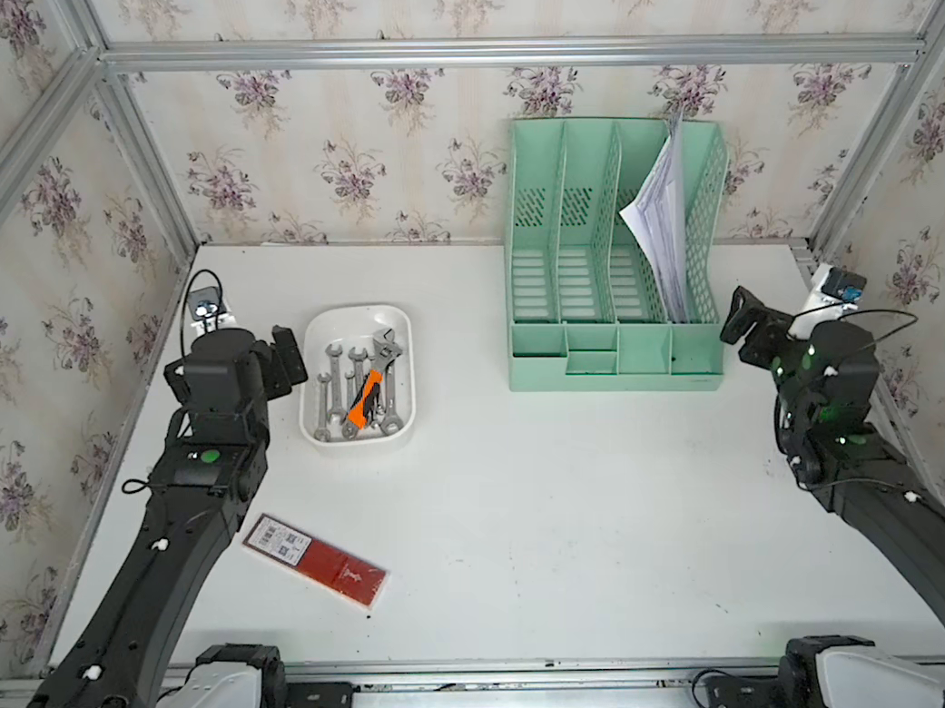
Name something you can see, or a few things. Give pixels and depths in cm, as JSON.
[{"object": "white paper sheets", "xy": [654, 210], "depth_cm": 90.9}, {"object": "aluminium frame horizontal bar", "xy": [221, 46], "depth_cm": 97.4}, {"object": "red rectangular packaged box", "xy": [358, 579], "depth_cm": 83.2}]
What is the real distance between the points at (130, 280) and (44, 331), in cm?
23.2
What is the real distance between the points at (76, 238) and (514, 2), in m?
0.709
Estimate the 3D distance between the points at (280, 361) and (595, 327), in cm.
47.8
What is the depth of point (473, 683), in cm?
78.0
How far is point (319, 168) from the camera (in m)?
1.148
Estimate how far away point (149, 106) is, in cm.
104.0
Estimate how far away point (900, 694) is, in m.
0.534
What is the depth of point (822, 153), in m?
1.137
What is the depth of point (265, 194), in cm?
118.1
